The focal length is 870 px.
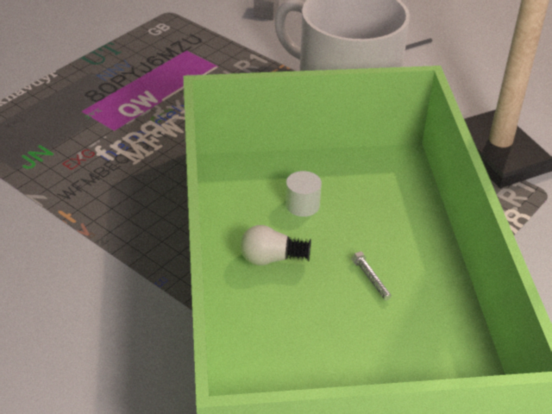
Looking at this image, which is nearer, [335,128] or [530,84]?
[335,128]

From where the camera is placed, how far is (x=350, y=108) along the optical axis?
0.69 meters

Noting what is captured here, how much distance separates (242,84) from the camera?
0.67 meters

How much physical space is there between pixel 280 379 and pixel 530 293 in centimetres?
16.1

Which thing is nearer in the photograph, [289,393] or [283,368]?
[289,393]

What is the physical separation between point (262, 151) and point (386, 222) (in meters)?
0.12

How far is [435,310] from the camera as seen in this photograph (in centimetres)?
59.0

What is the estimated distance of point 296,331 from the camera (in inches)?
22.60

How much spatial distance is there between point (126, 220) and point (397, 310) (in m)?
0.21

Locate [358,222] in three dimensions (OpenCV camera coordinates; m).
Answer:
(0.062, 0.011, 0.653)

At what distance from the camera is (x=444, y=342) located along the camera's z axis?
0.57m

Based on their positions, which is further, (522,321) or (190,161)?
(190,161)

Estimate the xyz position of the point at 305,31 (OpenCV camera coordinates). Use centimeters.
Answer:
(2.5, -14.5, 72.2)

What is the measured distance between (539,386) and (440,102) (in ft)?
0.88

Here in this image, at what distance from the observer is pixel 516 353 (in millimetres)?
530

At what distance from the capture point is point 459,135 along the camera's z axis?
0.62 m

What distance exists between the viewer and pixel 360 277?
61.1 cm
